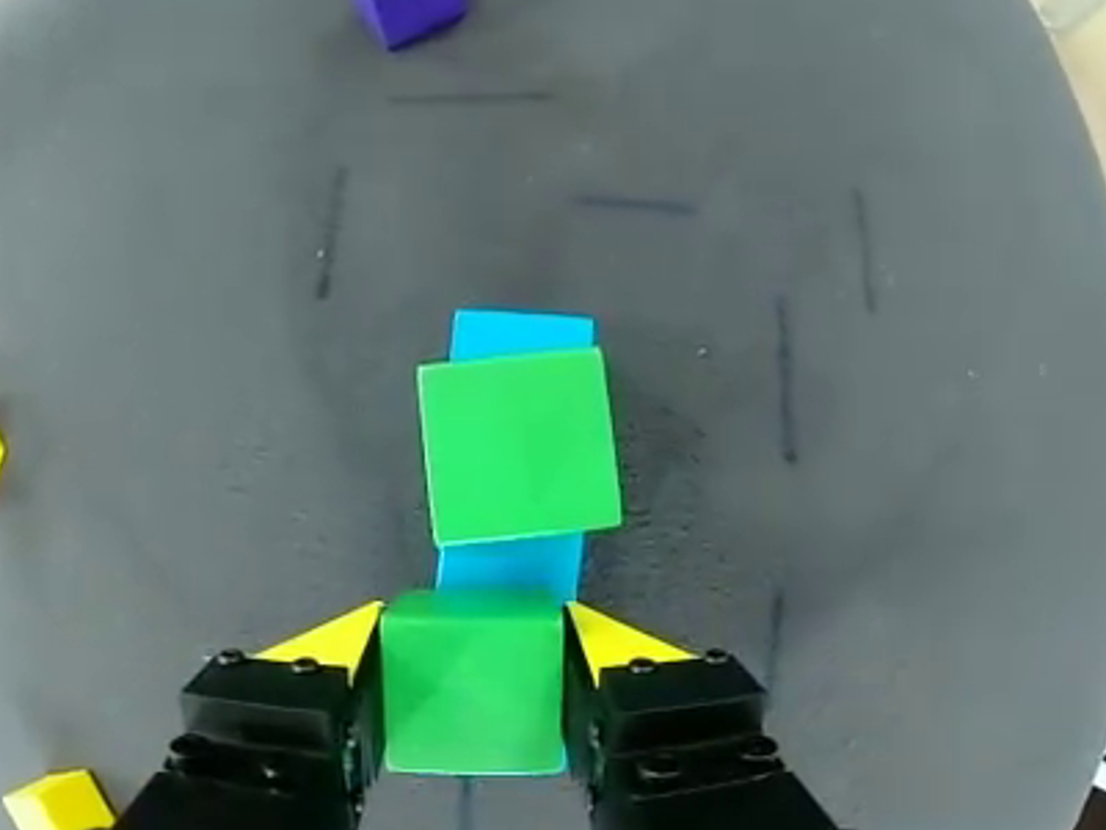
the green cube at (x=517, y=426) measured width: 30 mm
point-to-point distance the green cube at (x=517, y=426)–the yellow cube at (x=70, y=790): 204 mm
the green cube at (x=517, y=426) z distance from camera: 93 mm
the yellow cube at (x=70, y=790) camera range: 127 mm
